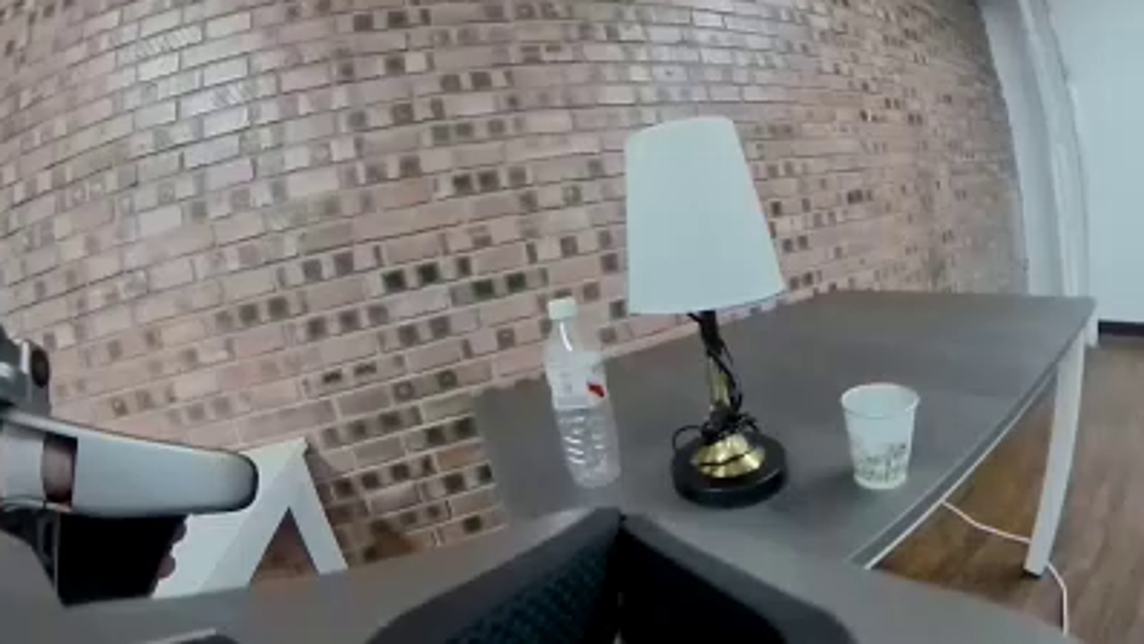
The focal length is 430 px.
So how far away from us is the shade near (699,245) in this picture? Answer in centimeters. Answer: About 36.9 cm from the camera.
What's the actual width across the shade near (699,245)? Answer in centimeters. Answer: About 12.2 cm, judging by the image.
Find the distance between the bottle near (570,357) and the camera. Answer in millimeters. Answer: The camera is 480 mm from the bottle near (570,357).
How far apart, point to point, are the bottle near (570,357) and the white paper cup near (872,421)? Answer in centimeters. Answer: Close to 31.8 cm.
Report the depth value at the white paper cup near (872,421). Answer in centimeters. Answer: About 36.4 cm.
